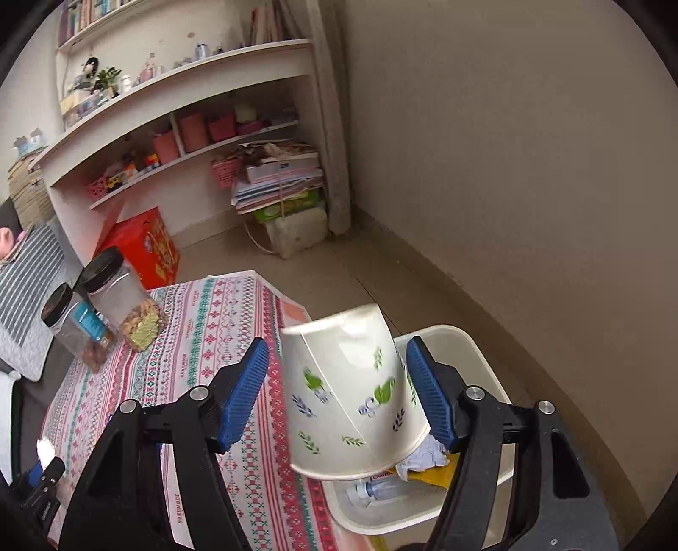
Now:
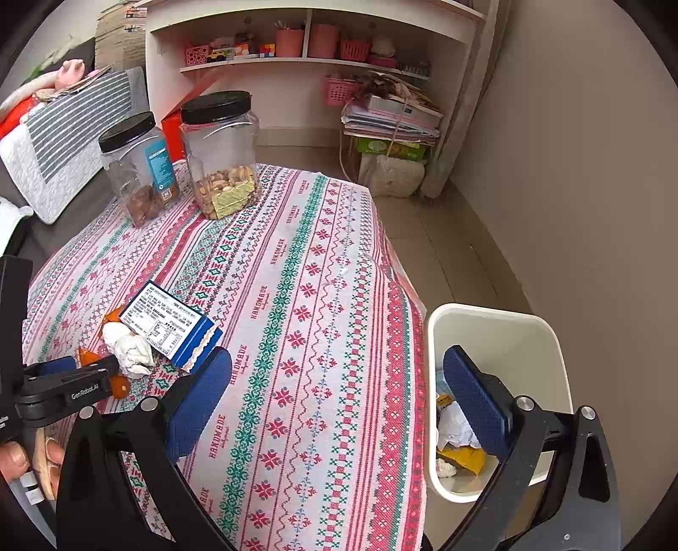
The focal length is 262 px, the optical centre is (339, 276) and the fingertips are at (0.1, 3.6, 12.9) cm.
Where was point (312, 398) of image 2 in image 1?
[225, 470]
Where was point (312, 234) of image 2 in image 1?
[202, 342]
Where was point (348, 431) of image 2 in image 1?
[255, 490]
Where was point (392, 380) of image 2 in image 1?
[279, 444]
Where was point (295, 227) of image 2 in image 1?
[191, 340]
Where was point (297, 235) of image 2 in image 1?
[192, 347]
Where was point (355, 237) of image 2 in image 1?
[235, 331]
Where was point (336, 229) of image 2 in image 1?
[220, 329]
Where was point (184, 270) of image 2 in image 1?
[132, 399]
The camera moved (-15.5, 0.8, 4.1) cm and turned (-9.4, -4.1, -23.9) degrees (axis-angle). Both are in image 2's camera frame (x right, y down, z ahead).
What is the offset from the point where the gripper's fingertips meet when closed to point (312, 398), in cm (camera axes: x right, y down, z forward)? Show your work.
Match in image 1: (225, 470)
Lens distortion: too large to triangulate
Depth ~ 20.6 cm
Right of the camera ~ -2.2 cm
Down from the camera ~ 10.4 cm
Offset = (right, down, depth) - fingertips = (-2.2, 10.4, 20.6) - (0.1, 3.6, 12.9) = (-2.3, 6.8, 7.7) cm
Would closing now pinch that exact spot? no
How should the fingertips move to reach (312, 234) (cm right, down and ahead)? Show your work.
Match in image 1: (202, 342)
Lens distortion: too large to triangulate
Depth ~ 32.0 cm
Right of the camera ~ -3.3 cm
Down from the camera ~ -5.3 cm
Offset = (right, down, depth) - fingertips = (-3.3, -5.3, 32.0) - (0.1, 3.6, 12.9) = (-3.4, -8.9, 19.1) cm
Would closing now pinch that exact spot? no
